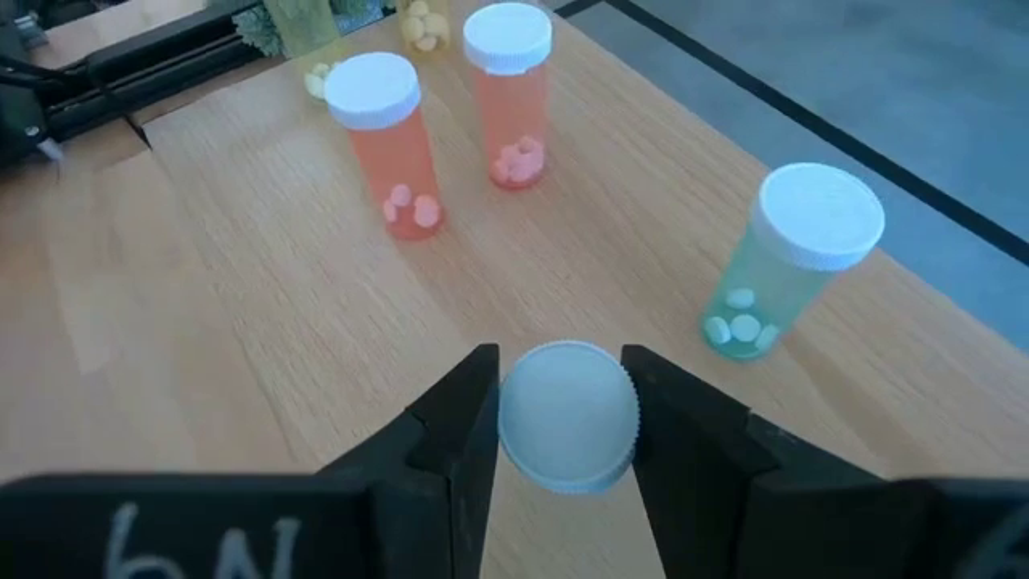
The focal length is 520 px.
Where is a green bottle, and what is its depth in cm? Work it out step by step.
Location: (561, 414)
Edge pixels: (569, 341), (569, 494)
Size in pixels = 494 - 341 = 153 px
Real size ≈ 2.6 cm
Distance = focal length × real size / size in pixels = 520 × 2.6 / 153 = 8.8 cm
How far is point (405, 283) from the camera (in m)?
0.182
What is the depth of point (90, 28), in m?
0.526
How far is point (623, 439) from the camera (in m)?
0.087
